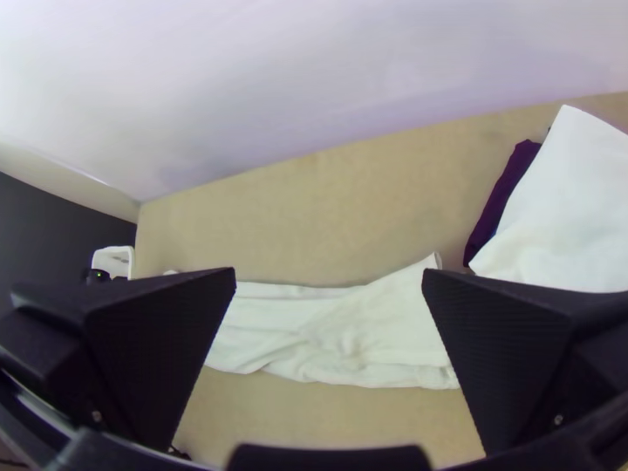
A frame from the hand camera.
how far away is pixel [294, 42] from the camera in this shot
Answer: approx. 39.8 cm
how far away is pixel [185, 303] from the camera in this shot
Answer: approx. 7.6 cm
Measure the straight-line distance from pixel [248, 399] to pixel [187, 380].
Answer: approx. 47.4 cm
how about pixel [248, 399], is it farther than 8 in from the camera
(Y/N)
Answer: Y
